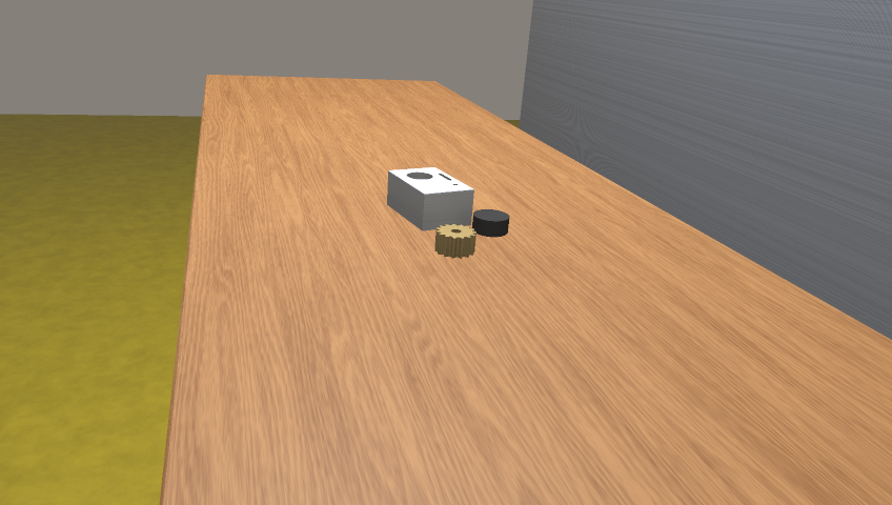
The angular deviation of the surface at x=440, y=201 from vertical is 0°.
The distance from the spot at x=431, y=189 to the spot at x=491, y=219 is 0.065 metres.
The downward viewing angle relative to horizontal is 22°.
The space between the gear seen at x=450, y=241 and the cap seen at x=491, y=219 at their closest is 0.034 metres.
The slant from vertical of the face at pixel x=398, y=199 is 0°.
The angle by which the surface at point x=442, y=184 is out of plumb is 89°.
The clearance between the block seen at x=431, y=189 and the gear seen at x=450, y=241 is 0.037 metres.
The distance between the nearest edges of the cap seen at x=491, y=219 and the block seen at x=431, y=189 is 0.004 metres.
